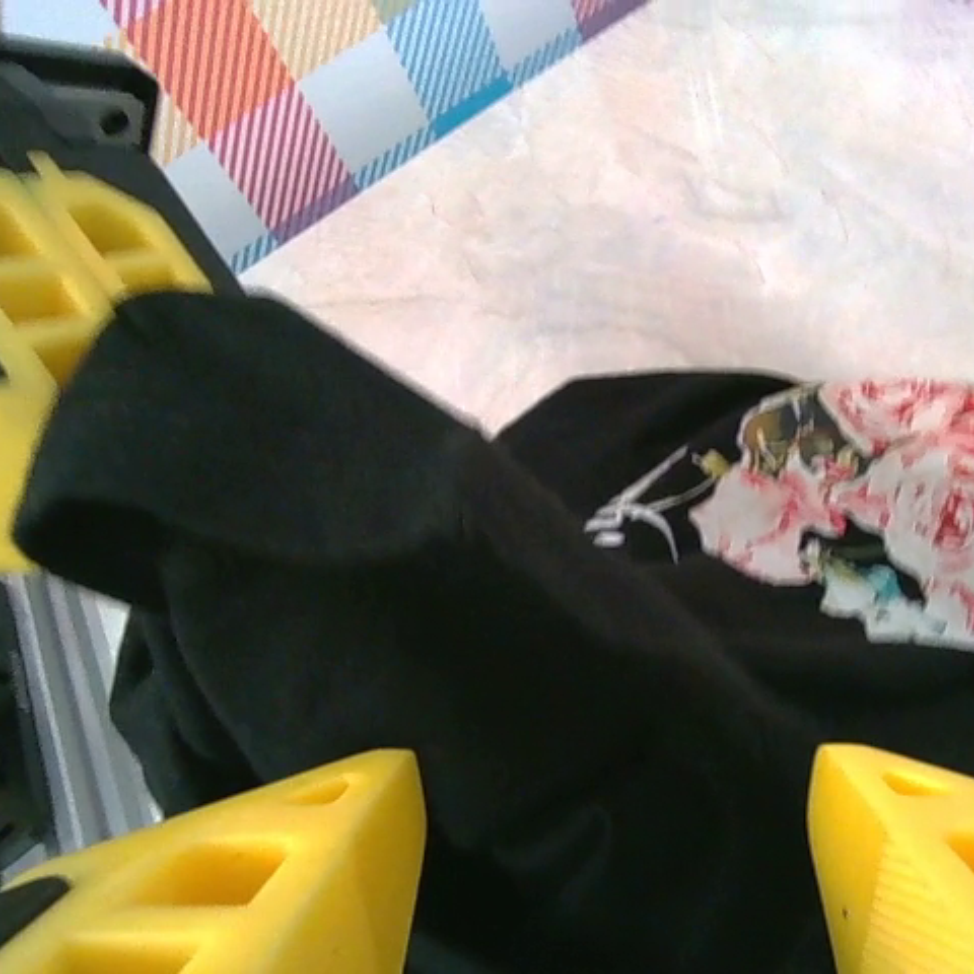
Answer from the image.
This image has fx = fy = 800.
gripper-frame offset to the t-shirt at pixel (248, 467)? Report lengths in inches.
left by 1.8in, up by 1.2in, forward by 0.9in

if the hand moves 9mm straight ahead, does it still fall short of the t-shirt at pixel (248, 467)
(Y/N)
Y

